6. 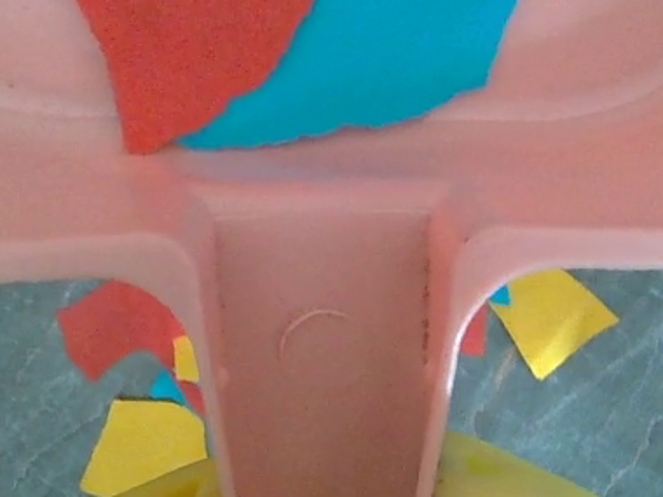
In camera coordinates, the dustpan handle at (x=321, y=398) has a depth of 7.0cm.
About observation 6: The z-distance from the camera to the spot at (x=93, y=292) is 33.7cm.
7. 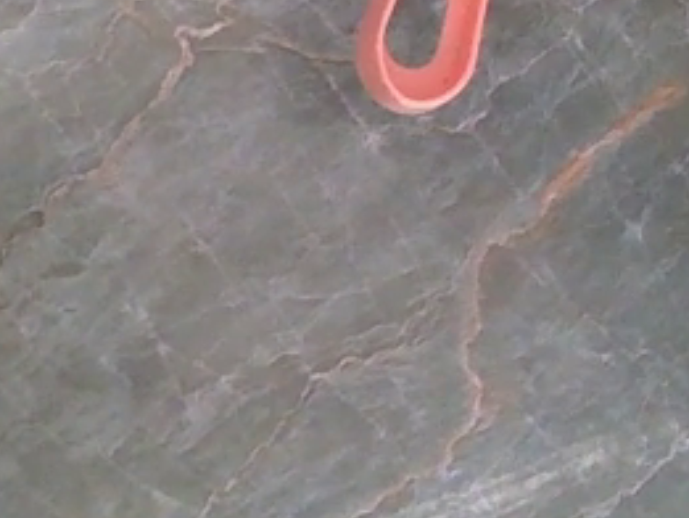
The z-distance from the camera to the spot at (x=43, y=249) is 24.3cm.
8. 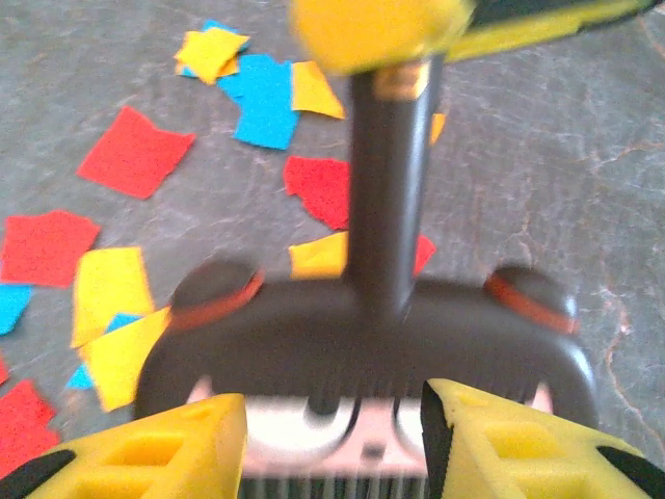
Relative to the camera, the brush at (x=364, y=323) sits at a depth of 11.2cm.
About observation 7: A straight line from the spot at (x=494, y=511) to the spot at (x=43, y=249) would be 13.7cm long.
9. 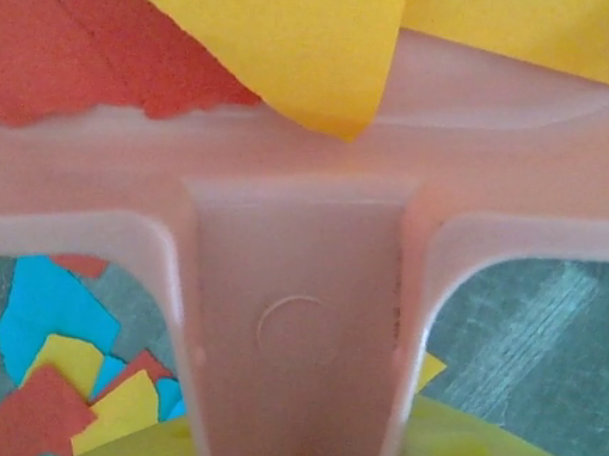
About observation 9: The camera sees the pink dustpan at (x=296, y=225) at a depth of 6.0cm.
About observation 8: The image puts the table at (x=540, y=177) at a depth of 32.2cm.
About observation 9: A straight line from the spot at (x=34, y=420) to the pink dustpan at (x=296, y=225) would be 31.1cm long.
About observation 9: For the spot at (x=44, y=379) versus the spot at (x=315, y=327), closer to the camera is the spot at (x=315, y=327).
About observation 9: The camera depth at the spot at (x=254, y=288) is 6.1cm.
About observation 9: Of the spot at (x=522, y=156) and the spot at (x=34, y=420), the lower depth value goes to the spot at (x=522, y=156).
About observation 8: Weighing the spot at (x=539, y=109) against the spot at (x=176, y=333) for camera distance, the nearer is the spot at (x=176, y=333).
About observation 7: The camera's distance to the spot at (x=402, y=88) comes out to 22.4cm.
